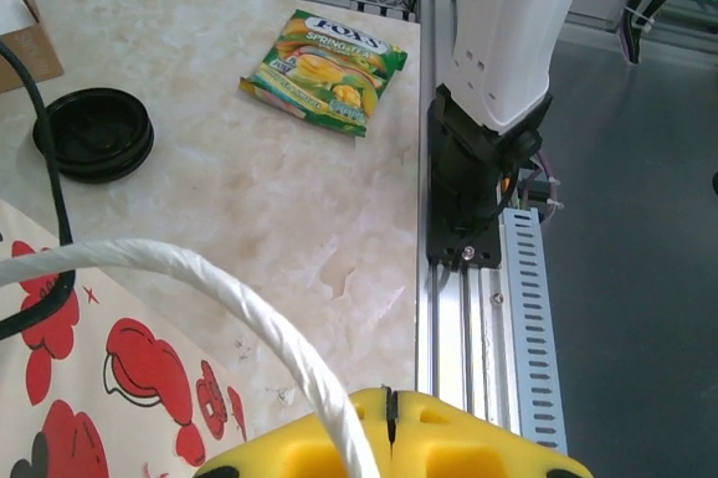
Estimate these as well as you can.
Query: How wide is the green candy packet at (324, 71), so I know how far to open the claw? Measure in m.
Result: 0.126 m
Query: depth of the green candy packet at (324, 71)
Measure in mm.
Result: 498 mm
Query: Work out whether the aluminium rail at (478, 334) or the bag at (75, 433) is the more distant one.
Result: The aluminium rail
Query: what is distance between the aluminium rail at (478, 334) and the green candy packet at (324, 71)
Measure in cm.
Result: 30.1 cm
